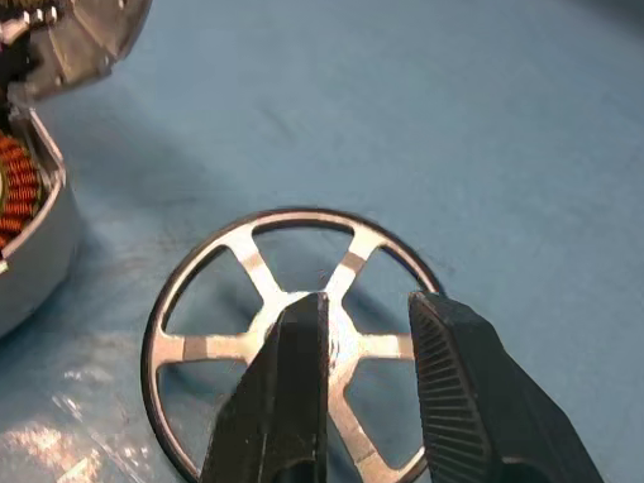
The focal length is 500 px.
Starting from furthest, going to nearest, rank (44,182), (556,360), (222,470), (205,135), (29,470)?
(205,135)
(556,360)
(44,182)
(29,470)
(222,470)

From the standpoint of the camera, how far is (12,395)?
138mm

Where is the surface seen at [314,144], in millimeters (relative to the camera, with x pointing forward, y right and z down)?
(228, -4, -44)

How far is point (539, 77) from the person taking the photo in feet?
1.04

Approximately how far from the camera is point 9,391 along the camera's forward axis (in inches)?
5.44

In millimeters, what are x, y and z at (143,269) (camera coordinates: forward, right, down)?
(164, -59, 10)

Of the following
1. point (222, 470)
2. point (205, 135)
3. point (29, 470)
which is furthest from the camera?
point (205, 135)

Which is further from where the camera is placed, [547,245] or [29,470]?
[547,245]

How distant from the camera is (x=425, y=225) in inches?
8.30

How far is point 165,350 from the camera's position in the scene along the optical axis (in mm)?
143

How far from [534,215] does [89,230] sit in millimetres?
190

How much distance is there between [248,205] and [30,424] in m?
0.10

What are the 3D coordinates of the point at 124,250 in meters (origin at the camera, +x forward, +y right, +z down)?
(0.169, -0.068, 0.003)

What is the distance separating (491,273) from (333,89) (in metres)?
0.12

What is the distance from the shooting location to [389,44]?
0.30 meters

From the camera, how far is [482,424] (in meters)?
0.06

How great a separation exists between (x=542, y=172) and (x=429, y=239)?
90 mm

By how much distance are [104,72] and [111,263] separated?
6.1 centimetres

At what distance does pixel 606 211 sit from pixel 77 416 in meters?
0.24

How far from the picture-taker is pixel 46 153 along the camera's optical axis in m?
0.15

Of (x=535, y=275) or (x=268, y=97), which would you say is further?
(x=268, y=97)

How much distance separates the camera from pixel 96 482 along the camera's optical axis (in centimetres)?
12.9

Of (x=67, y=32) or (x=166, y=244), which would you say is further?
(x=166, y=244)
